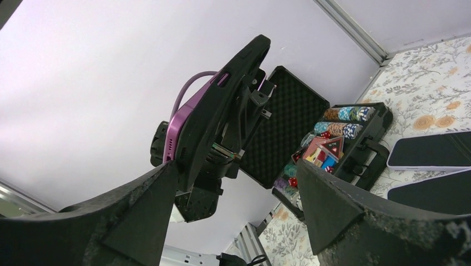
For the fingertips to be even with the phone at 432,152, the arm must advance 6.4 inches.
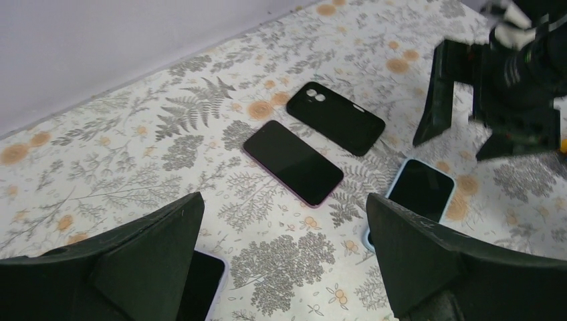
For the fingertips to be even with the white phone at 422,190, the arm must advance 5.6 inches.
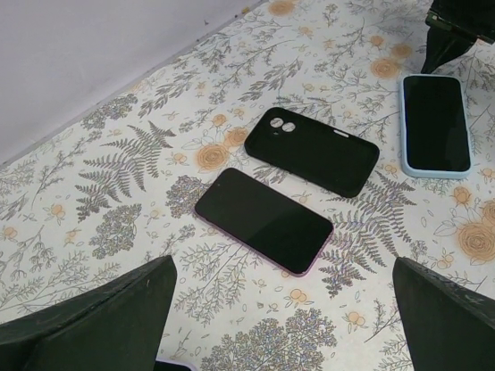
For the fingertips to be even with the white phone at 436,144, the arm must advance 10.4 inches.
